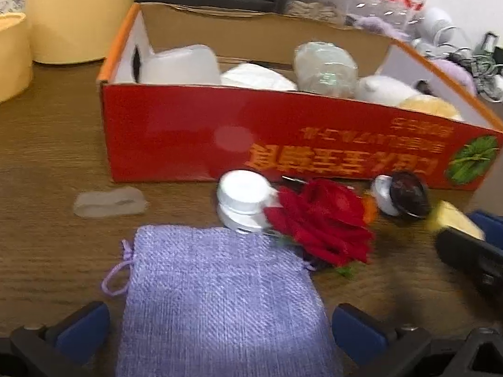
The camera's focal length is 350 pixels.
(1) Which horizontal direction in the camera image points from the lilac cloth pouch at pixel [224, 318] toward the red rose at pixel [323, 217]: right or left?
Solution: Right
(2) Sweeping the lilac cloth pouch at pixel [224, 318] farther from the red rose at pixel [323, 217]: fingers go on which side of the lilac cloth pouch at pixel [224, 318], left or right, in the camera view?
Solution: Right
